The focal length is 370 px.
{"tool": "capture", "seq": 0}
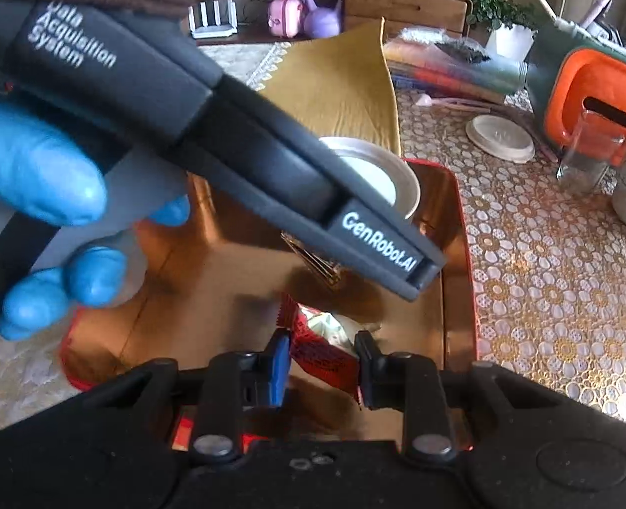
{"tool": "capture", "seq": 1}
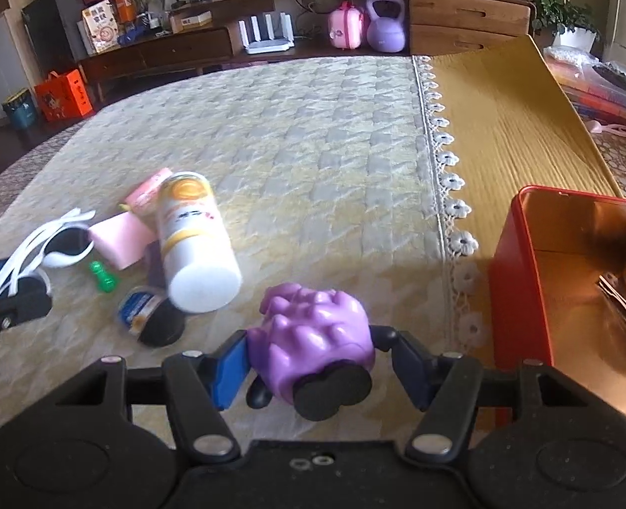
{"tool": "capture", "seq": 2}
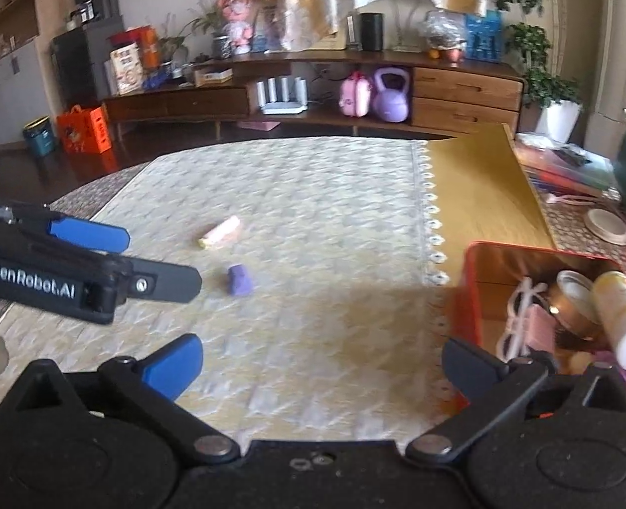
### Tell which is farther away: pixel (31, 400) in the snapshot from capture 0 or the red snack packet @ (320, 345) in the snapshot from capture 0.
pixel (31, 400) in the snapshot from capture 0

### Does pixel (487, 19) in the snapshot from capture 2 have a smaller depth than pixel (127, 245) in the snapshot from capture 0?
No.

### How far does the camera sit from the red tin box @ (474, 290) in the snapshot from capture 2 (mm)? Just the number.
284

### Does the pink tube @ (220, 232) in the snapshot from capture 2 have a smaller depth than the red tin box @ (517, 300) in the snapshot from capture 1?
No.

